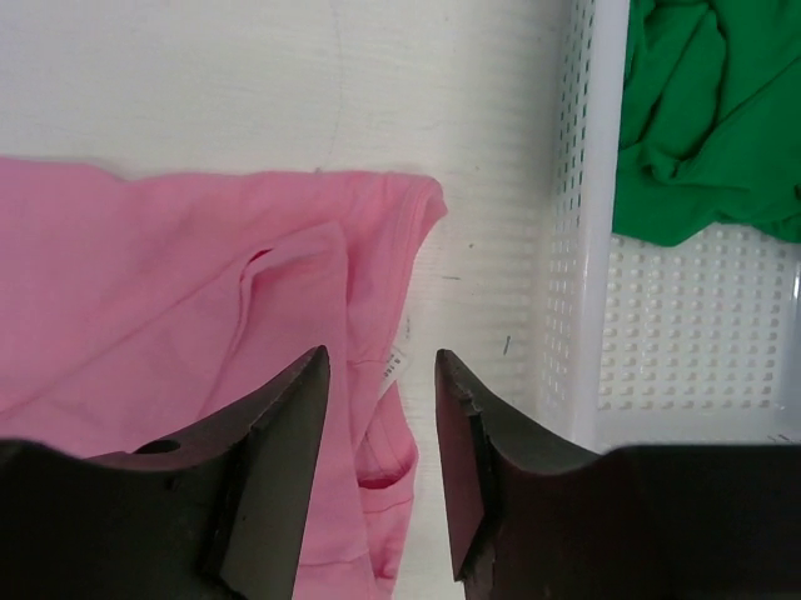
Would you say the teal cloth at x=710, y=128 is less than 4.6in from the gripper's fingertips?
No

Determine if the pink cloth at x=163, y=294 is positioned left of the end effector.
Yes

